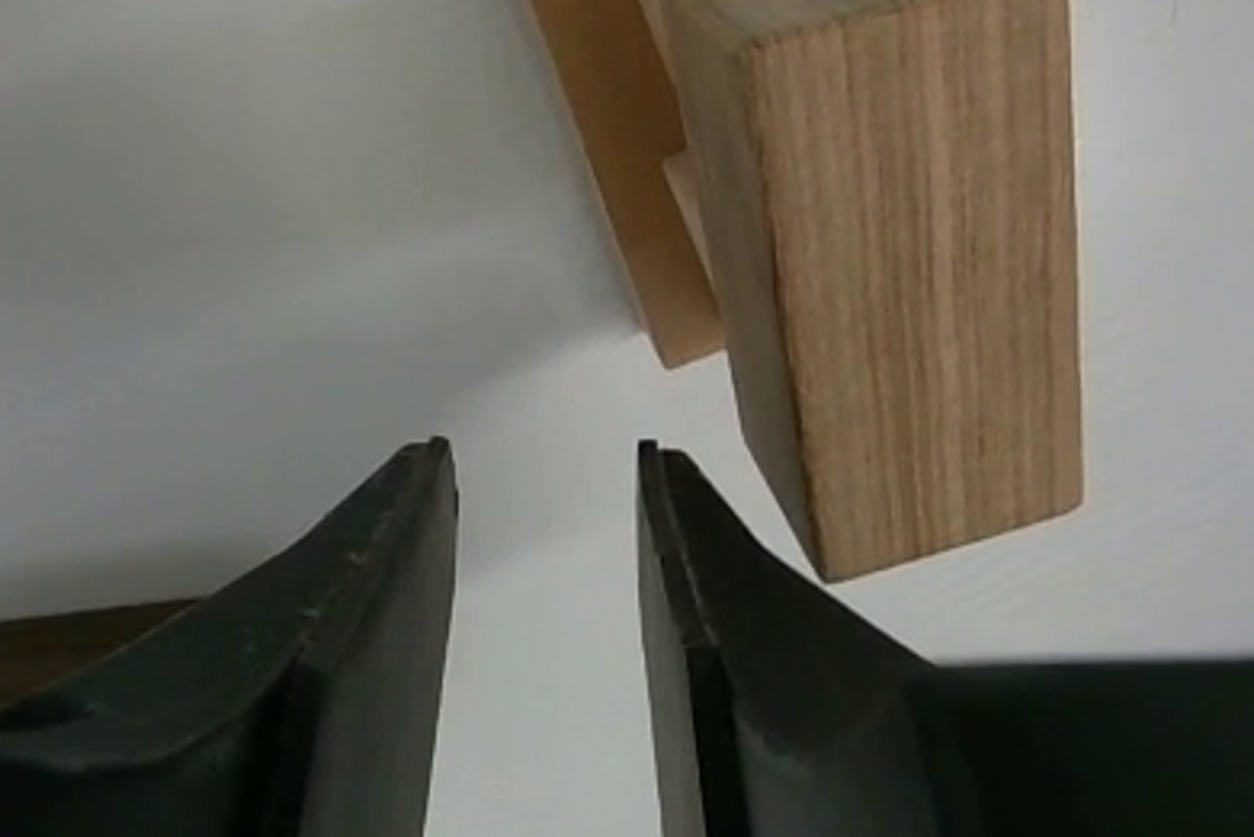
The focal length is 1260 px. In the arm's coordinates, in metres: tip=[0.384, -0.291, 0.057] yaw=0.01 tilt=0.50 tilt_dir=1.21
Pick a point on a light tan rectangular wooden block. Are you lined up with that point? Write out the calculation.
Light tan rectangular wooden block: pixel (873, 68)
Spot straight below the gripper: (491, 322)
Offset right in the image ≈ 0.025 m
Offset up in the image ≈ 0.053 m
Image right, in the arm's axes = (cos(yaw), sin(yaw)) = (cos(0.01), sin(0.01)) = (1.000, 0.010)
Image up, in the arm's axes = (-sin(yaw), cos(yaw)) = (-0.010, 1.000)
Move = offset right · image right + offset up · image up = 0.025 · (1.000, 0.010) + 0.053 · (-0.010, 1.000) = (0.024, 0.053) m
Goal = tip + move = (0.384, -0.291) + (0.024, 0.053) = (0.408, -0.238) m
Distance to move = √(0.024² + 0.053²) = 0.058 m
Lined up (within 0.02 m)? 0.058 ≥ 0.02, so no
